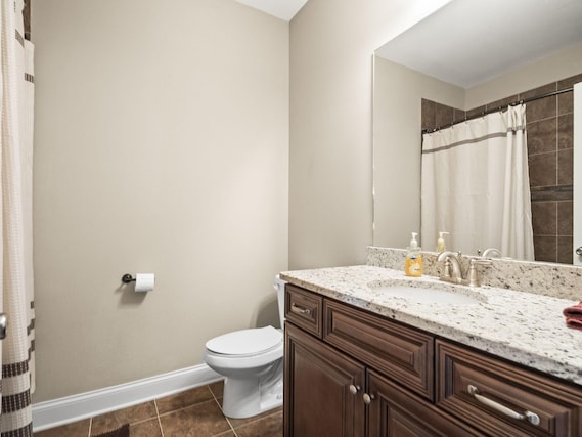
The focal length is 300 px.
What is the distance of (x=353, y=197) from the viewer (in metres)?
1.83

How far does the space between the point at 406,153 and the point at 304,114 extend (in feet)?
3.26

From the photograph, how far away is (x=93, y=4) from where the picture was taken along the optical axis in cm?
180

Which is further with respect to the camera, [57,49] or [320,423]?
[57,49]

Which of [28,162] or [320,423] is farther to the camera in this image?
[28,162]

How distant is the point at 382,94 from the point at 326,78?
0.55m

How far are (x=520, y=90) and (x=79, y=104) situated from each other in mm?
2200

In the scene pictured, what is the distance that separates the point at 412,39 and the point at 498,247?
1.08 metres

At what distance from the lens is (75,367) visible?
5.79ft

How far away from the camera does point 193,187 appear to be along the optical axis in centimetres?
208

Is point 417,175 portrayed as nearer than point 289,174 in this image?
Yes

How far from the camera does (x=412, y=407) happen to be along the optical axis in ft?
2.55

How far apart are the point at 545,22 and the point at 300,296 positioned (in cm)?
135

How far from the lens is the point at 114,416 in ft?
5.81

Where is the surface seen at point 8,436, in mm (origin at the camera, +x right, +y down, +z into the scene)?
(-749, 579, 814)

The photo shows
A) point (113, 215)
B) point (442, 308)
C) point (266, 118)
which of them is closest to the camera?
point (442, 308)

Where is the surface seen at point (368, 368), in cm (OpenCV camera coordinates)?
(24, 47, 92)

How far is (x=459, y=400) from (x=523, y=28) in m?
1.28

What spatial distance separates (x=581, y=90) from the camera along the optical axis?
93 cm

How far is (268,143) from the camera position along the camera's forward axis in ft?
7.80

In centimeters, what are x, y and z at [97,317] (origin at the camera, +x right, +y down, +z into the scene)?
(-116, 60, 182)

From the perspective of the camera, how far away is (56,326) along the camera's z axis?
1.73 m

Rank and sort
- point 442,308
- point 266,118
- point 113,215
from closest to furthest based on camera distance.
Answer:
point 442,308
point 113,215
point 266,118
